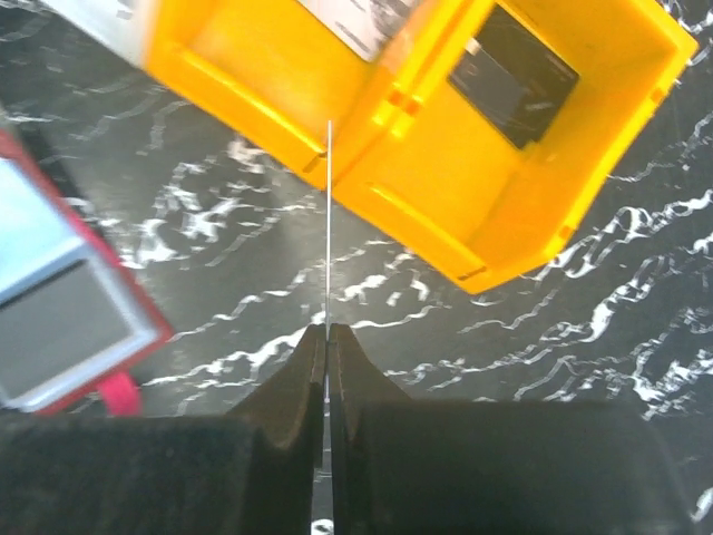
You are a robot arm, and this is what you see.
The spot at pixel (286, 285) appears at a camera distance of 326 millimeters.
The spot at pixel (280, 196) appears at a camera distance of 313 millimeters.
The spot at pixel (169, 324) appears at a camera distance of 314 millimeters.
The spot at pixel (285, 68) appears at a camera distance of 295 millimeters.
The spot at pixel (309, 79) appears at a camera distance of 299 millimeters.
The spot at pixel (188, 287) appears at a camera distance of 312 millimeters.
